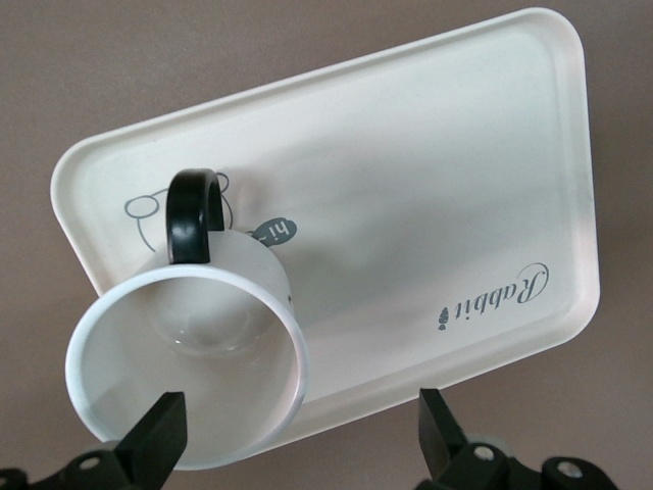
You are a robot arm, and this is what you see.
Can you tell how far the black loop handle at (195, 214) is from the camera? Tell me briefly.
It's 0.157 m away.

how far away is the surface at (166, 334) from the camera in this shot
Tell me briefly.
Somewhere near 0.235 m.

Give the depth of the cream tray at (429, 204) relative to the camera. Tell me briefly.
Somewhere near 0.247 m.

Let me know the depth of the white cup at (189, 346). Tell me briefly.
Roughly 0.242 m from the viewpoint.

